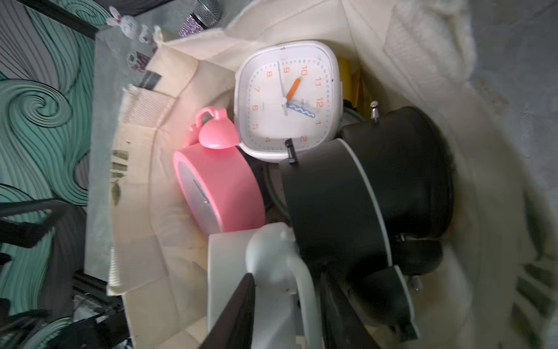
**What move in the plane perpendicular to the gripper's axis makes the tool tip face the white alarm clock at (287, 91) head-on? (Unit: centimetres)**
0.2 centimeters right, 7.1 centimeters up

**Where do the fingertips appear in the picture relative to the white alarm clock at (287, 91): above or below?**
below

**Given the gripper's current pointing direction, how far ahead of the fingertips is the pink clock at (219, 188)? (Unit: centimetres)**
7.2 centimeters

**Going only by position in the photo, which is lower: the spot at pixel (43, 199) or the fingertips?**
the fingertips

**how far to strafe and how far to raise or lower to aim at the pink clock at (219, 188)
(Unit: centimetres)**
5.2 centimeters left, 0.7 centimeters up

